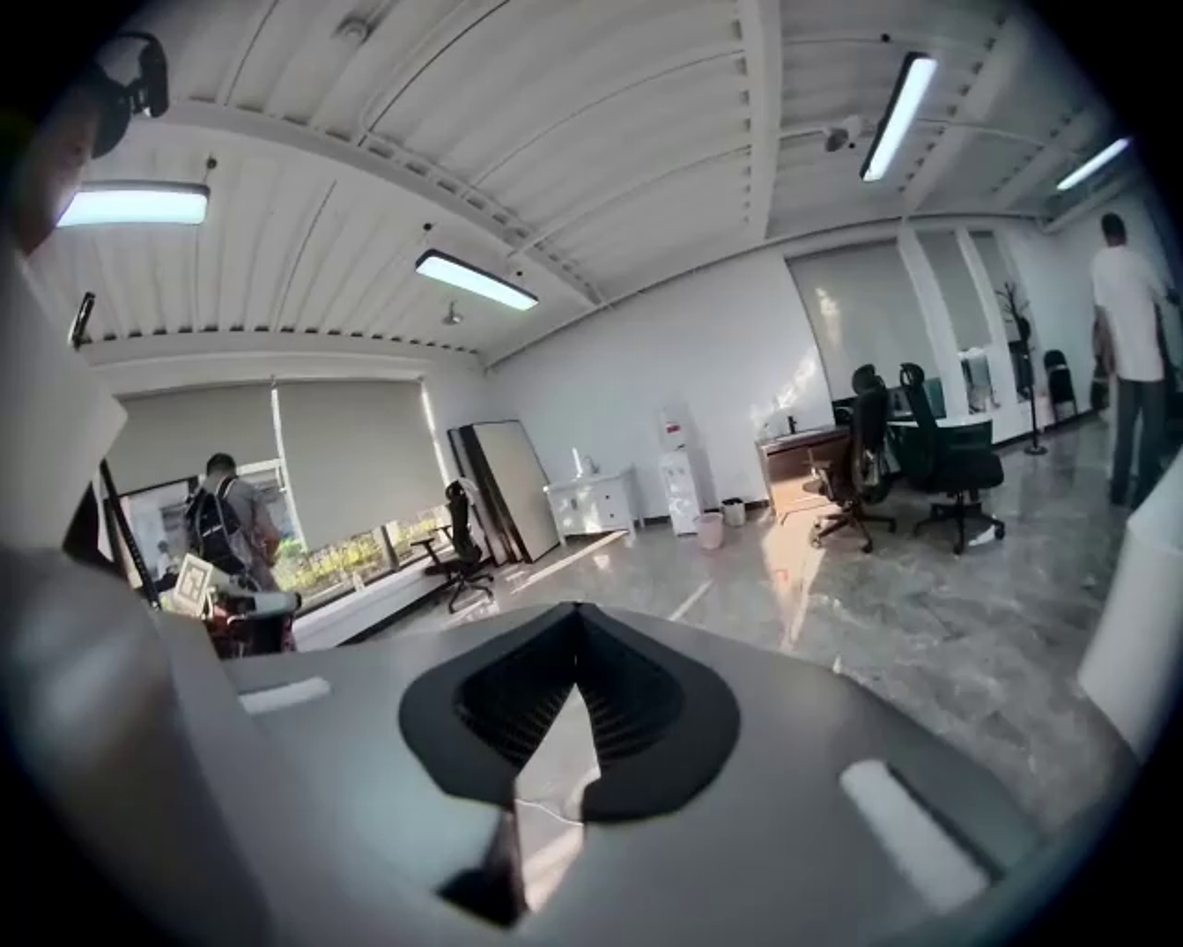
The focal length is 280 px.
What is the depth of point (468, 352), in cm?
385.4
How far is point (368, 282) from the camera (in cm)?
173.1
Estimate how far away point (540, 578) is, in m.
2.788
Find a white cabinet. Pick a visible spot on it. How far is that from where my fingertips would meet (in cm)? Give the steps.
Where the fingertips would meet: at (569, 601), depth ≈ 10.7 cm
White cabinet: at (594, 498), depth ≈ 327.7 cm
Ahead = object depth − fingertip depth = 327.7 − 10.7 = 317.0 cm
Right of the fingertips ≈ 10.0 cm
Down from the fingertips ≈ 28.8 cm
Distance = √(ahead² + right² + down²) = √(317.0² + 10.0² + 28.8²) = 318.5 cm
